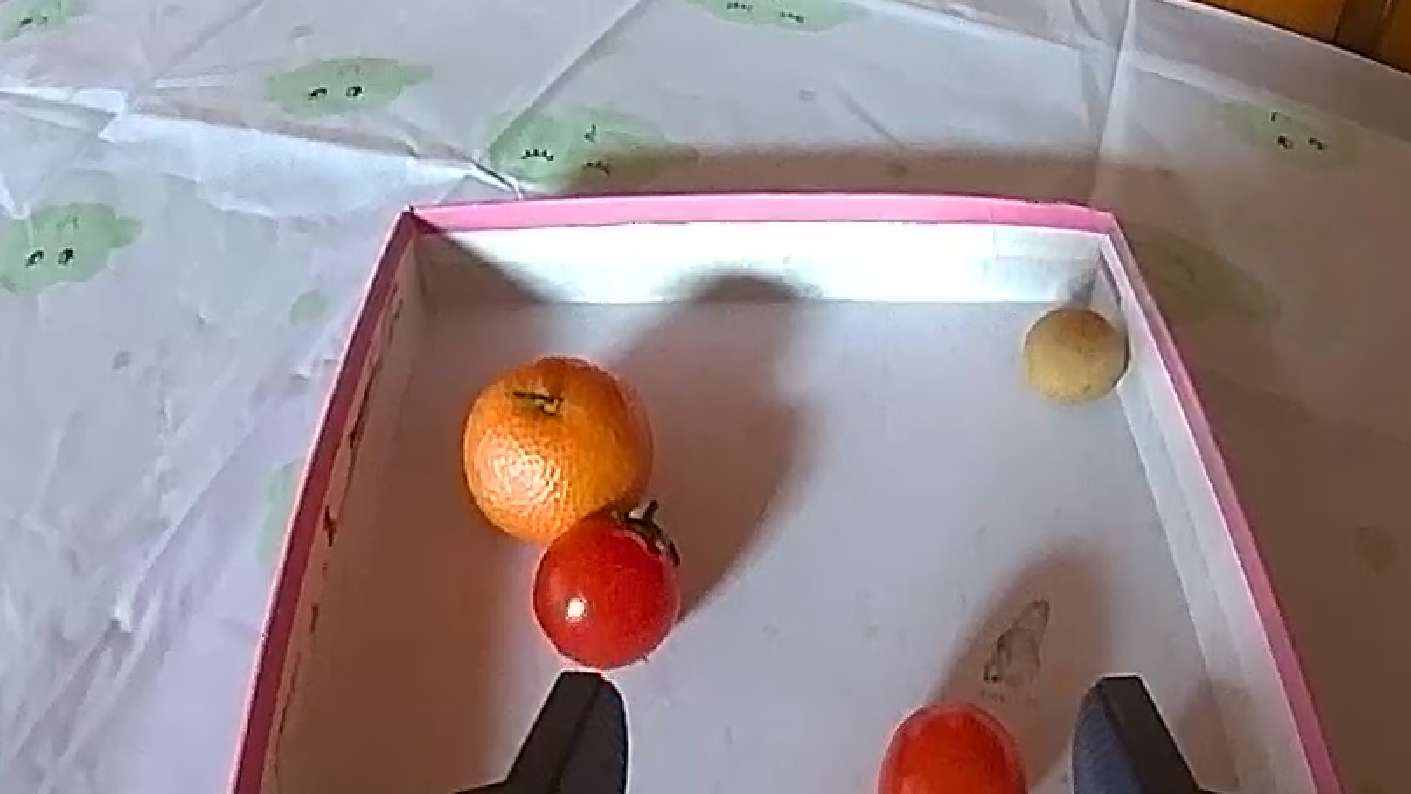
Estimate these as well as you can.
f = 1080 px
**Farther one, the tomato at x=955, y=784 or the orange at x=556, y=436?**
The orange.

**would the orange at x=556, y=436 be more than 0.94 inches across**
Yes.

**What's the camera depth reading for the small round fruit at x=1072, y=350?**
Approx. 9.9 inches.

